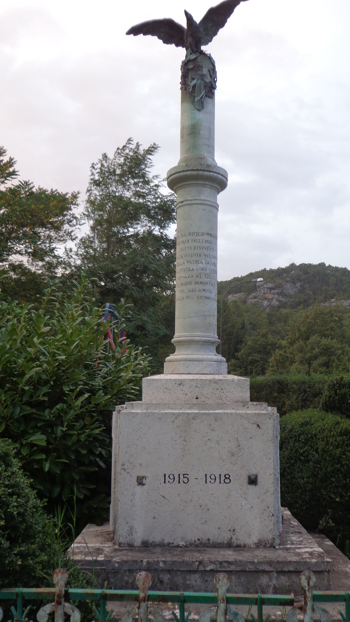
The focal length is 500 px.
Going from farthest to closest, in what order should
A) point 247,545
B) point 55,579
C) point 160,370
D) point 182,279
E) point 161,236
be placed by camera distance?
point 161,236 > point 160,370 > point 182,279 > point 247,545 > point 55,579

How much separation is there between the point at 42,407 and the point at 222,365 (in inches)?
63.4

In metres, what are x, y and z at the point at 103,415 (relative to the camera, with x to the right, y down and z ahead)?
(-0.70, 1.04, 4.93)

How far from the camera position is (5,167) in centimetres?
1618

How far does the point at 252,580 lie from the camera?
319cm

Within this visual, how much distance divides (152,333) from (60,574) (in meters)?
19.0

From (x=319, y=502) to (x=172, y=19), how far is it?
16.2 feet

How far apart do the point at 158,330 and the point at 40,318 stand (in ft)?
52.8

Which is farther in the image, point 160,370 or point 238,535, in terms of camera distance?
point 160,370

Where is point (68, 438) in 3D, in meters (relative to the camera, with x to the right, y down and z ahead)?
(-0.89, 1.07, 4.18)

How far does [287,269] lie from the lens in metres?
71.3

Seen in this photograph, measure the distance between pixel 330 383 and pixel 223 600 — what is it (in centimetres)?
519

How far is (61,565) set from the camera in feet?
7.68

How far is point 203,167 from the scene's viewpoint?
4515 mm

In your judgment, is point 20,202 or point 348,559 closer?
point 348,559

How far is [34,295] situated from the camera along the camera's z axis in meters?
15.3

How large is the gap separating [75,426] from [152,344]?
55.0 ft

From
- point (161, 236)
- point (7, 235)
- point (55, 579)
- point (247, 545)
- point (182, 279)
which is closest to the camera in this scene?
point (55, 579)

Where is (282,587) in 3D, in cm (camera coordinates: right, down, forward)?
(71, 181, 317)

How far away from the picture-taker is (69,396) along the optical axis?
4.48 meters

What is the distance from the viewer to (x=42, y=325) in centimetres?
463

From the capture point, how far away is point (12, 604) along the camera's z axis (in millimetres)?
1928

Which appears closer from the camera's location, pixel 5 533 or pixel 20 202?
pixel 5 533
